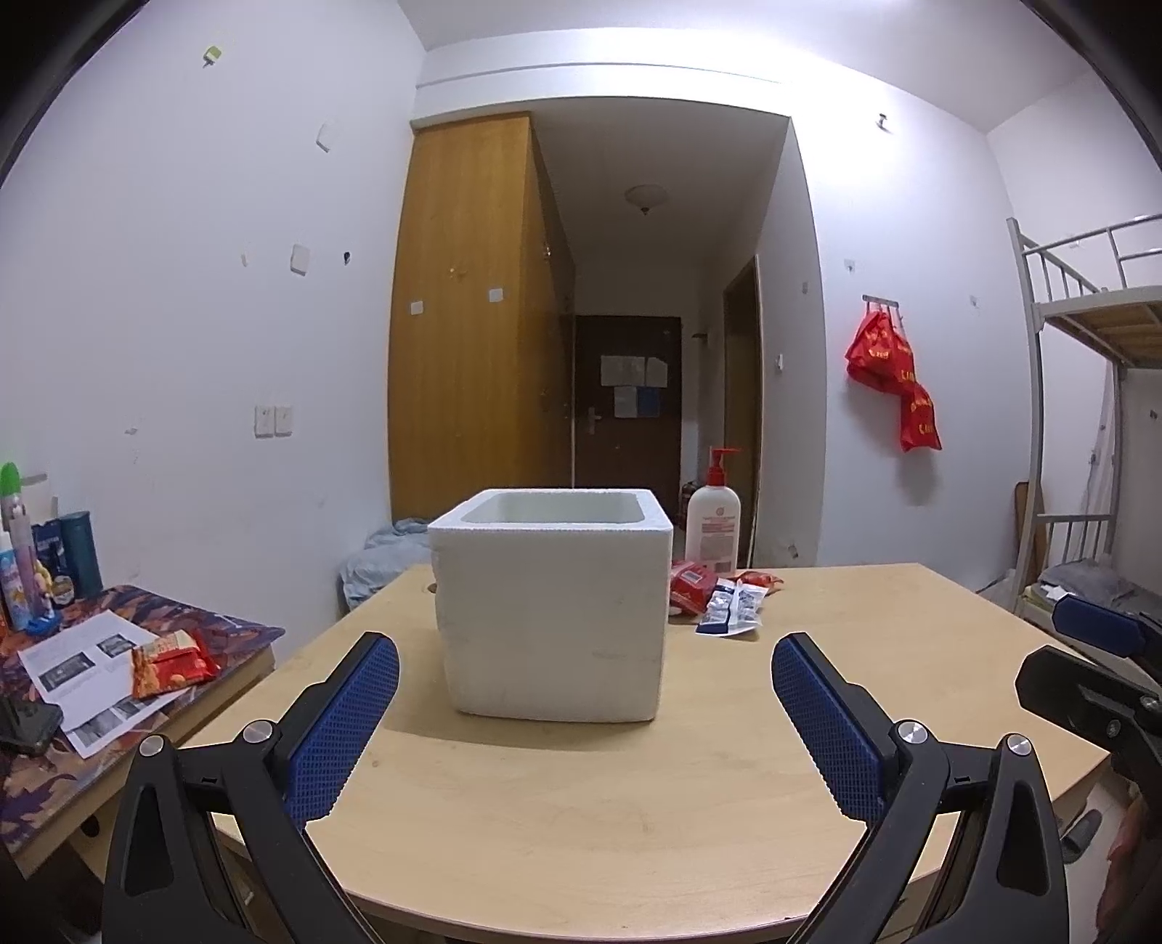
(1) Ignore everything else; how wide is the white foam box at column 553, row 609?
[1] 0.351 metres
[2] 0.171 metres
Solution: 2
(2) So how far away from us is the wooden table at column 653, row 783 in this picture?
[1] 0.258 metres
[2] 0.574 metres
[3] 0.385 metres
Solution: 1
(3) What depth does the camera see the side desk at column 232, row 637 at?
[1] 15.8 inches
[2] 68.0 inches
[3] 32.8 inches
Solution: 1
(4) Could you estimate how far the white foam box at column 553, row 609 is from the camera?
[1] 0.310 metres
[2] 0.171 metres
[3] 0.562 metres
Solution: 1
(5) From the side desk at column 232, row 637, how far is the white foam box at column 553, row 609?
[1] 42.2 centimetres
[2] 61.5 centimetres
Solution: 1
